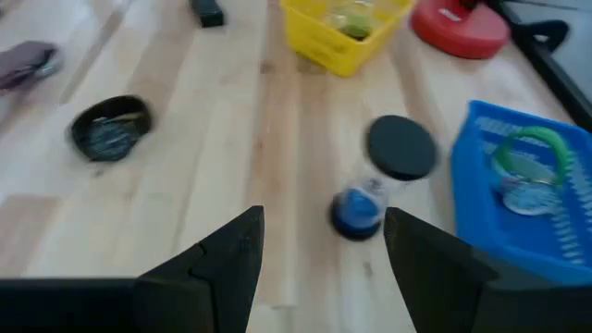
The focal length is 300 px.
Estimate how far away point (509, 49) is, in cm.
46.8
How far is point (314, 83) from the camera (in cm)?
35.4
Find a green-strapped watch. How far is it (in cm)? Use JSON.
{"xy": [527, 183], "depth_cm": 26.0}
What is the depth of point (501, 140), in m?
0.298
